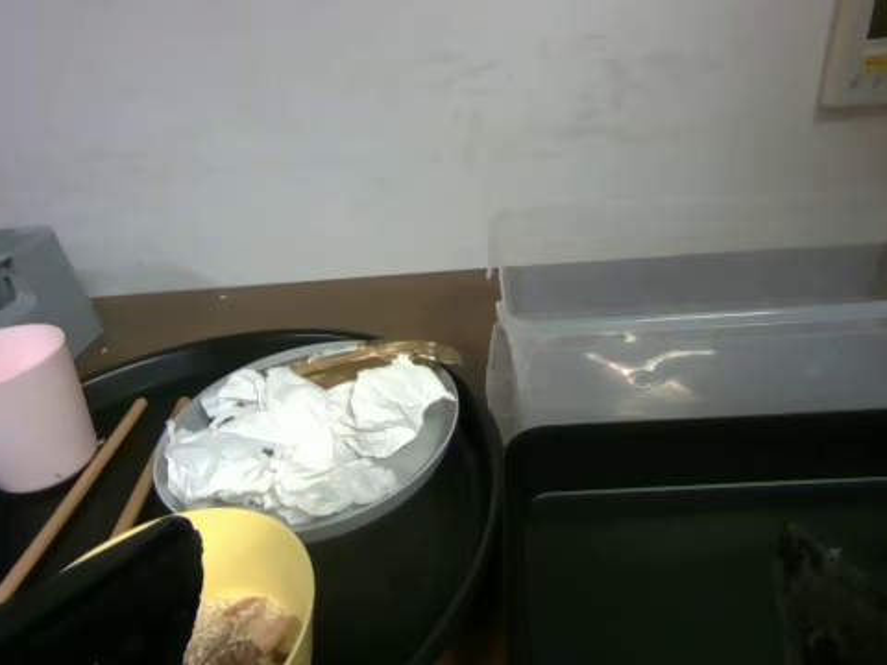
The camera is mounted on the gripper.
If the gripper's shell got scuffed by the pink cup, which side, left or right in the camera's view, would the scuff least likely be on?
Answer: right
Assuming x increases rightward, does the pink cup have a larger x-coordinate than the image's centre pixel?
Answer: no
